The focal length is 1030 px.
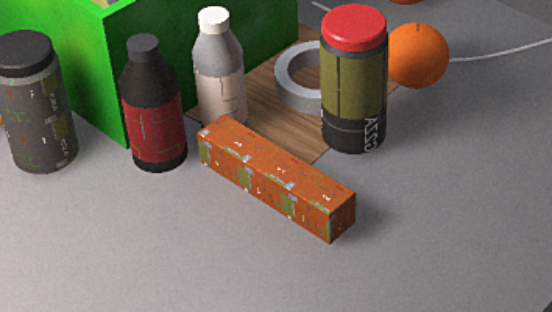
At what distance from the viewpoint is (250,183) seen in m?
1.038

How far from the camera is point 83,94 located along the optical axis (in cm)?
111.0

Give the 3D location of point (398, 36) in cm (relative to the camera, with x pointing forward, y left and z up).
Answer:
(112.3, -13.5, 13.2)

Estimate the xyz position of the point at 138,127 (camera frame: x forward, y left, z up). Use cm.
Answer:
(103.9, 13.6, 2.9)

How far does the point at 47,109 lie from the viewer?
1028mm

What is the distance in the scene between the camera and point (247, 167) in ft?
3.363

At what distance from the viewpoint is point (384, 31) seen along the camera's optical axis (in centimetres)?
98.9

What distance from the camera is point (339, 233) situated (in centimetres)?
99.7

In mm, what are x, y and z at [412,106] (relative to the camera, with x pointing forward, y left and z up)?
(1137, -152, 55)

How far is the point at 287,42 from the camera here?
1.219 meters

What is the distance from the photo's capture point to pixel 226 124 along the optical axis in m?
1.065

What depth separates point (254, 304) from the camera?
947mm
